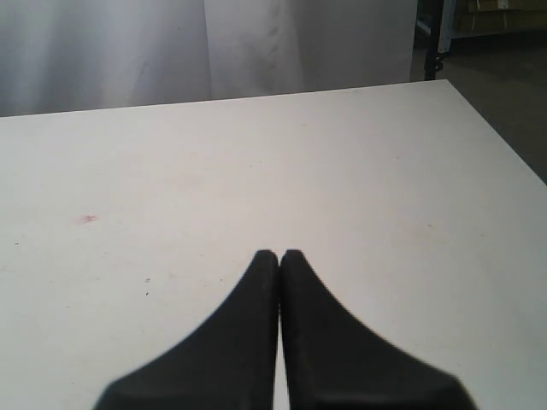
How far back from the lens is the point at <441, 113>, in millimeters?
Roughly 574 millimeters from the viewpoint.
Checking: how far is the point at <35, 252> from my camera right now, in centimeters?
Close to 40.7 centimeters.
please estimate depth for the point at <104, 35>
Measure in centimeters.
78.7 centimeters.
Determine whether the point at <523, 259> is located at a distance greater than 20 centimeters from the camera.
Yes
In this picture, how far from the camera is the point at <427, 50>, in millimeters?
That's 891 millimeters.
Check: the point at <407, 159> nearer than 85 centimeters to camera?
Yes
